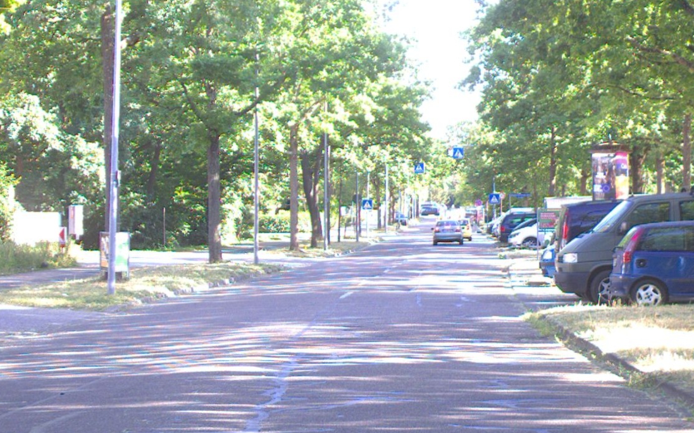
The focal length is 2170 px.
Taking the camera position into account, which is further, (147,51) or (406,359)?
(147,51)

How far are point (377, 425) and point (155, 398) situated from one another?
3386mm

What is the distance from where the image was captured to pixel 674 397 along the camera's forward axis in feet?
61.8

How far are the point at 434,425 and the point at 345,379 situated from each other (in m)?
4.77

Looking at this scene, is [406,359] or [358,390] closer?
[358,390]

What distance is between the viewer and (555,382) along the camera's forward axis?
2053 cm

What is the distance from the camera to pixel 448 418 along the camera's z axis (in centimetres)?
1675

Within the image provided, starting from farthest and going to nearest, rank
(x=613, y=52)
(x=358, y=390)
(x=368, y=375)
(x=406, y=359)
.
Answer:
(x=613, y=52) > (x=406, y=359) > (x=368, y=375) > (x=358, y=390)

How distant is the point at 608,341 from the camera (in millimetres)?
25888

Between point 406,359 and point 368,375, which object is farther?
point 406,359

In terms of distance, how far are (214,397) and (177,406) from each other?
75cm

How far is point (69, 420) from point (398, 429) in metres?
2.87

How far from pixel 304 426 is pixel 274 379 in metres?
4.64

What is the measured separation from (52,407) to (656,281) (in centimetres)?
1700

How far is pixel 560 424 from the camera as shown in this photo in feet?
53.6

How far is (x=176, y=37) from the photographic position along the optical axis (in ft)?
181

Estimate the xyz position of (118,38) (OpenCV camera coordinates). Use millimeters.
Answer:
(-5522, -4284, 52625)

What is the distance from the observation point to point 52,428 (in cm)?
1659

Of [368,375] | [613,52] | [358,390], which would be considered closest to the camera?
[358,390]

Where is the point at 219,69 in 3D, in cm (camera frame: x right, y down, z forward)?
(-360, -412, 6110)

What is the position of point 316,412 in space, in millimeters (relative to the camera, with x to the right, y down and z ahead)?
(-247, 1570, 17478)

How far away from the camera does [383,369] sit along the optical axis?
868 inches

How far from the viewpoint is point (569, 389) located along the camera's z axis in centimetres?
1984
